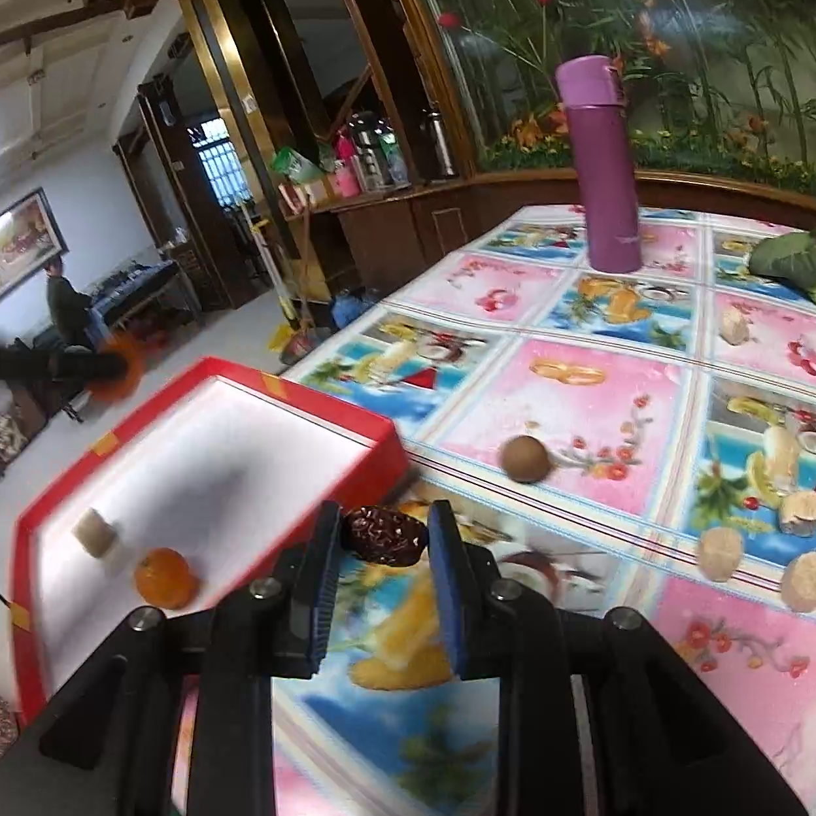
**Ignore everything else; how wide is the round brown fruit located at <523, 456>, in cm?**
2.3 cm.

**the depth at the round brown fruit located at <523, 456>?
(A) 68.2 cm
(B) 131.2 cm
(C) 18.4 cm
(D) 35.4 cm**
C

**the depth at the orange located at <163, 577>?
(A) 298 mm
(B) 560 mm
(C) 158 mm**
C

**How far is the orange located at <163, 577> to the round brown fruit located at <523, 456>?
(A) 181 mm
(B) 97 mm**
A

